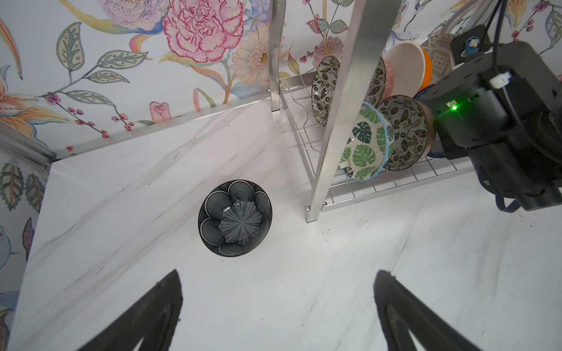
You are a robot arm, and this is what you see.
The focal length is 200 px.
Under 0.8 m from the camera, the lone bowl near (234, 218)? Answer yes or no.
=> yes
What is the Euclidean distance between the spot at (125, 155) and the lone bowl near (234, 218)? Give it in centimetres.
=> Estimated: 29.5 cm.
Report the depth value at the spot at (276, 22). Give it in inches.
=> 10.7 in.
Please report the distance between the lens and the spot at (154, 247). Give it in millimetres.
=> It's about 339 mm away.
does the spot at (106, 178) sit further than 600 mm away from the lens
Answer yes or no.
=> no
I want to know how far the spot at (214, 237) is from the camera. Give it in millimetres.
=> The spot at (214, 237) sits about 303 mm away.
